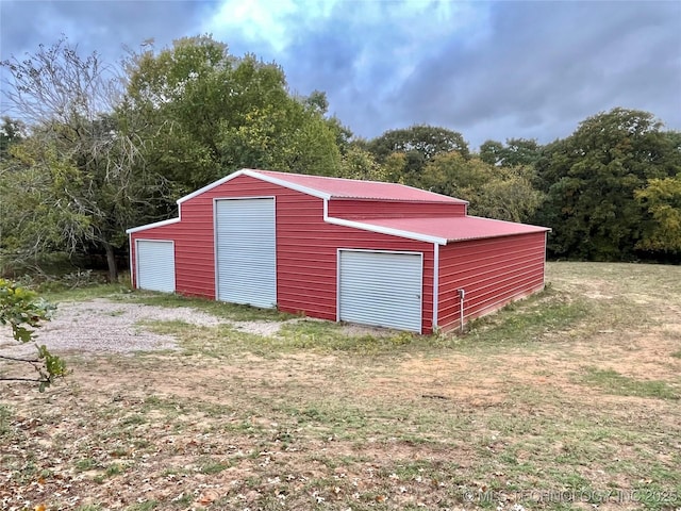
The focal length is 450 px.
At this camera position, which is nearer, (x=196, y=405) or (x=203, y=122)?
(x=196, y=405)

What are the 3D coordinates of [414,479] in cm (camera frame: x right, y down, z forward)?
(50, 152, 309)

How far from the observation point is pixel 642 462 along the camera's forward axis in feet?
11.2

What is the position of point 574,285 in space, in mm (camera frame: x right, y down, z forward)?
(8204, 1065, 15969)

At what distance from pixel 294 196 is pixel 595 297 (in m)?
9.49

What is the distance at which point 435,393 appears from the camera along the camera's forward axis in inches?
219

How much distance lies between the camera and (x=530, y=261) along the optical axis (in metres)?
14.3

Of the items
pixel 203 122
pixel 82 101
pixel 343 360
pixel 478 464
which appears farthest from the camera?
pixel 203 122

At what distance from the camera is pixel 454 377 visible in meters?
6.33

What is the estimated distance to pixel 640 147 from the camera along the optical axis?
91.0ft

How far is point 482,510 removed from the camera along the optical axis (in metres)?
2.73

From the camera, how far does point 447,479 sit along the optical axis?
3.09 m

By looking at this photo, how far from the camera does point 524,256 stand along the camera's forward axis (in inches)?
543

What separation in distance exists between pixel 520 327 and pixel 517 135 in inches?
1488

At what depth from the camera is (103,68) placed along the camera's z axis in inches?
666

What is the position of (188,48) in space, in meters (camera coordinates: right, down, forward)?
(-7.11, -9.70, 21.31)

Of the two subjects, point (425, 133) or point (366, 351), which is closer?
point (366, 351)

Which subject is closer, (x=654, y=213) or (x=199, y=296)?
(x=199, y=296)

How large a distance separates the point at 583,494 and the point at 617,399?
293cm

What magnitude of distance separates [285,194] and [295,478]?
30.0 feet

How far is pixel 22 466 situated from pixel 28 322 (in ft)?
4.47

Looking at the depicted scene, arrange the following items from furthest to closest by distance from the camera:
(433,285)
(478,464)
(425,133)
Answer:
(425,133) → (433,285) → (478,464)

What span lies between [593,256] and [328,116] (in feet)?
70.0
